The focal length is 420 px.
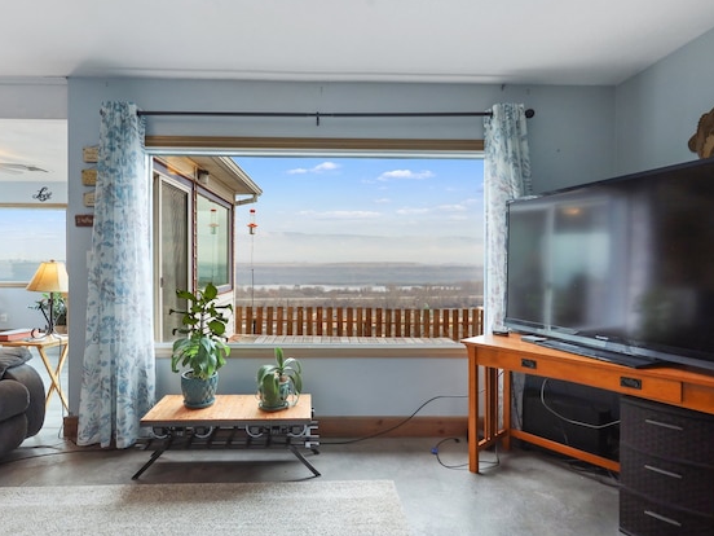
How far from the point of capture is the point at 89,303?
268cm

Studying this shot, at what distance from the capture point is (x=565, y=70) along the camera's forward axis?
287cm

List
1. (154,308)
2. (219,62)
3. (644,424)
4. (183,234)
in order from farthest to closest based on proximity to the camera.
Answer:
(183,234) > (154,308) > (219,62) > (644,424)

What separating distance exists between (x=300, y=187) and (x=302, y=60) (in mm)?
1258

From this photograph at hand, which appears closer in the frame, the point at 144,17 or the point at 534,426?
the point at 144,17

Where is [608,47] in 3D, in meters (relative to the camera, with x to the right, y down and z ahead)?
(1.49, -1.31, 2.57)

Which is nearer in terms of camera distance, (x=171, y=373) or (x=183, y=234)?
(x=171, y=373)

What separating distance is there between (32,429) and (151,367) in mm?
844

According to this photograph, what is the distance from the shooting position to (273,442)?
8.71 ft

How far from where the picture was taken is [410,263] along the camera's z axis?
3648 mm

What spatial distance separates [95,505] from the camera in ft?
6.68

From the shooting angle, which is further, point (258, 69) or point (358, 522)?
point (258, 69)

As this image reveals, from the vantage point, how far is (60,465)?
2.44 metres

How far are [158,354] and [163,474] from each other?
2.80ft

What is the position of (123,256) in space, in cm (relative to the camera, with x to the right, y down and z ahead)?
(-154, -7, 268)

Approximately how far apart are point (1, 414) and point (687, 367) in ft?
11.8

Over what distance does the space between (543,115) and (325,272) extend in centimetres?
206

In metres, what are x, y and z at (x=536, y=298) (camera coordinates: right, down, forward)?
(1.06, 0.18, 2.53)

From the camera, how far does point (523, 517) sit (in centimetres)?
208

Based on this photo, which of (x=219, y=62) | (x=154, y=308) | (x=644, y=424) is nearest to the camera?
(x=644, y=424)

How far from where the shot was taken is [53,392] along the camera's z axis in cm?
370

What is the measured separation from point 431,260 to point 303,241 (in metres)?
1.14

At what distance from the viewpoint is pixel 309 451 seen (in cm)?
272
